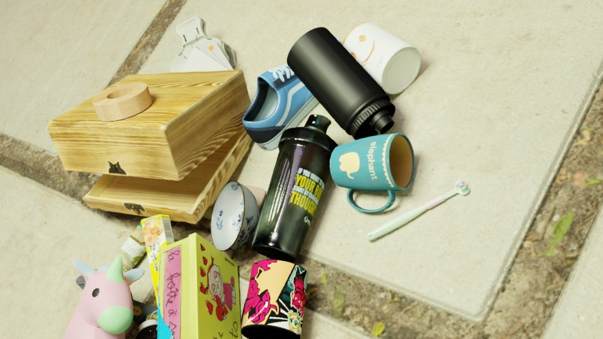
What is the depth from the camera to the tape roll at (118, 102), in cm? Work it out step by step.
Edge pixels: (94, 111), (149, 92)
Physical span across the view ≈ 9.4 cm
Span in the image = √((149 − 94)² + (111 − 92)²) = 58 px
Focal length ≈ 630 px
Distance = focal length × physical span ÷ span in the image = 630 × 9.4 ÷ 58 = 102.1 cm
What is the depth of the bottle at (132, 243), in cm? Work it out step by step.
Edge pixels: (138, 222), (124, 270)
Physical span across the view ≈ 8.7 cm
Span in the image = √((138 − 124)² + (270 − 222)²) = 50 px
Distance = focal length × physical span ÷ span in the image = 630 × 8.7 ÷ 50 = 109.6 cm
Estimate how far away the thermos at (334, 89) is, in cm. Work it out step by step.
Edge pixels: (299, 38), (386, 132)
Physical span across the view ≈ 20.1 cm
Span in the image = √((386 − 299)² + (132 − 38)²) = 128 px
Distance = focal length × physical span ÷ span in the image = 630 × 20.1 ÷ 128 = 98.9 cm
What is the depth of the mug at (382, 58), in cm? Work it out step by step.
Edge pixels: (358, 25), (412, 83)
Physical span across the view ≈ 12.8 cm
Span in the image = √((412 − 358)² + (83 − 25)²) = 79 px
Distance = focal length × physical span ÷ span in the image = 630 × 12.8 ÷ 79 = 102.1 cm
